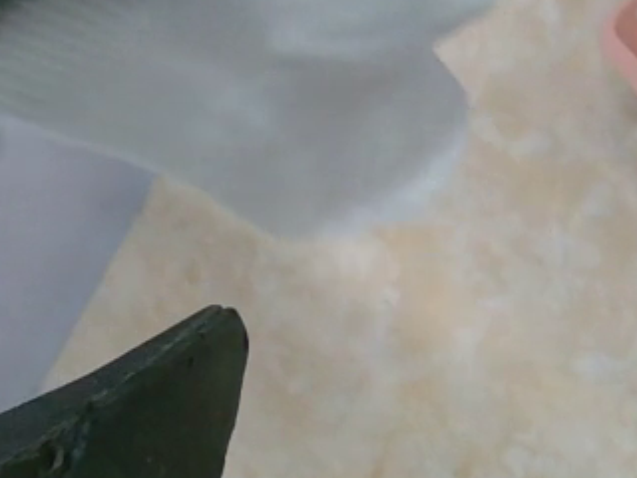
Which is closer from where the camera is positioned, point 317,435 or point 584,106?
point 584,106

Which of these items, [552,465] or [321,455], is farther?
[321,455]

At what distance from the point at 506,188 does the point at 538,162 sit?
0.079 ft

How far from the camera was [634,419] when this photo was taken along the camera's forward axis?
1.354ft

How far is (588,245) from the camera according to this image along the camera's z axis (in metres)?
0.451

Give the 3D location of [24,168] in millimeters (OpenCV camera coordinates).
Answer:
(-206, -51, 668)

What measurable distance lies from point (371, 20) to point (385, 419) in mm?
378

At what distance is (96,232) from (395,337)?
11.98 inches

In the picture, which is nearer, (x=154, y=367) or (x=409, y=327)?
(x=154, y=367)

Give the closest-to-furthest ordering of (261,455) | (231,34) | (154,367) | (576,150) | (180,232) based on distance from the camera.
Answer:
(154,367)
(231,34)
(576,150)
(261,455)
(180,232)

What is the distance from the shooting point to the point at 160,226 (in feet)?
2.254

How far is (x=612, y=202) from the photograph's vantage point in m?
0.448

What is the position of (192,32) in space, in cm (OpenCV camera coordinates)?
(-2.1, -3.6, 15.8)

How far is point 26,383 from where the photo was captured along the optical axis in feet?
2.470

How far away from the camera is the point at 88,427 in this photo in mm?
101

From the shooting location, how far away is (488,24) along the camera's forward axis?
1.743 feet

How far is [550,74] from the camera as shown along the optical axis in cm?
49.3

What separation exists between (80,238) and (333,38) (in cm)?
58.5

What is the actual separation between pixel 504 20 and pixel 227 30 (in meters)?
0.400

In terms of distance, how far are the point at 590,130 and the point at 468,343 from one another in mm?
139

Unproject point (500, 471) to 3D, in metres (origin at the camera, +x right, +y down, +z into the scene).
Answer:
(0.098, 0.125, 0.454)

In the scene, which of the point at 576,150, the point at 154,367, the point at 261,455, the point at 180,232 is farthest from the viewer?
the point at 180,232

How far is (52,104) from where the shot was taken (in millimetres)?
162
